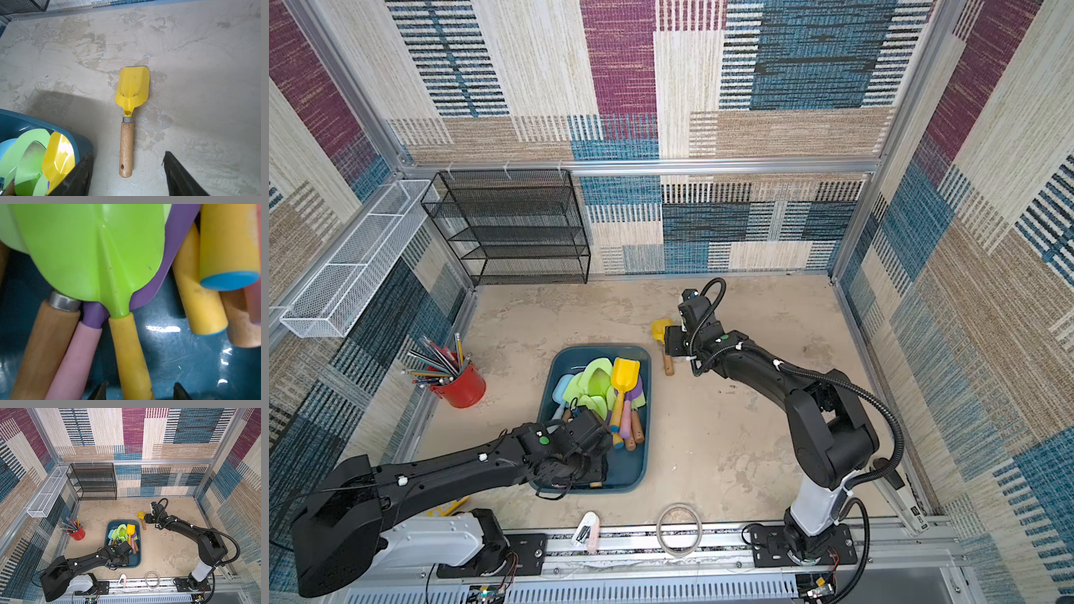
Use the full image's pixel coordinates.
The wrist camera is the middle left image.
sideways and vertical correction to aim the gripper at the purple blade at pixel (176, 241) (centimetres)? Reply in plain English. Lining up the fingers on the purple blade at pixel (176, 241) means moving them 2.2 cm to the right and 8.9 cm up.
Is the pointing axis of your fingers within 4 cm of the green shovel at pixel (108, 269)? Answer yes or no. No
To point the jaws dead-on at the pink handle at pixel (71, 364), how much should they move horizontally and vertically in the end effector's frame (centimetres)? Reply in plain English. You point straight at the pink handle at pixel (71, 364) after moving 4.7 cm to the left and 2.1 cm up.
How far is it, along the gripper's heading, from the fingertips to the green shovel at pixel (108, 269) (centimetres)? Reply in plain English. The approach-axis offset between the TCP and the green shovel at pixel (108, 269) is 1.0 cm.
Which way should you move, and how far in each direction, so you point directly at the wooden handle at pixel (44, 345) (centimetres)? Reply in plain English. To line the gripper up with the wooden handle at pixel (44, 345), it should move 6.2 cm to the left and 3.4 cm up.
